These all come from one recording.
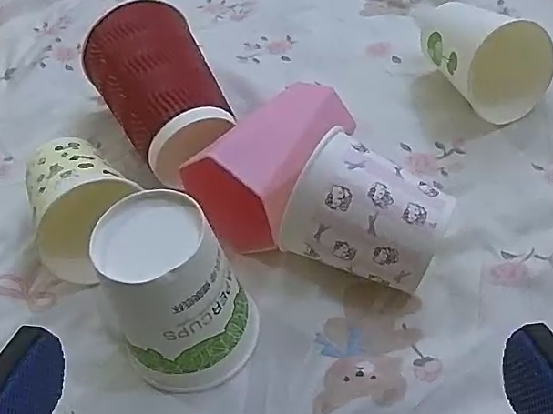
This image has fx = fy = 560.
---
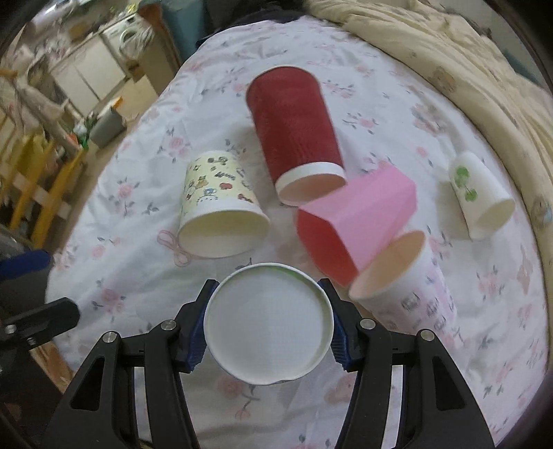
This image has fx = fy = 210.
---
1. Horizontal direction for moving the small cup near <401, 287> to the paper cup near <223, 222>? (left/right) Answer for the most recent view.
Left
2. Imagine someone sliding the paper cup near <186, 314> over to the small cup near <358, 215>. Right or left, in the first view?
Right
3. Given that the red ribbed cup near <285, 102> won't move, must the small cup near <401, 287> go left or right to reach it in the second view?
Left
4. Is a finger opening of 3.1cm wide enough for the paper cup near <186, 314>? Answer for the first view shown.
Nope
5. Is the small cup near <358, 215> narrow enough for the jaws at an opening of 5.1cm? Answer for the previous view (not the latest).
Nope
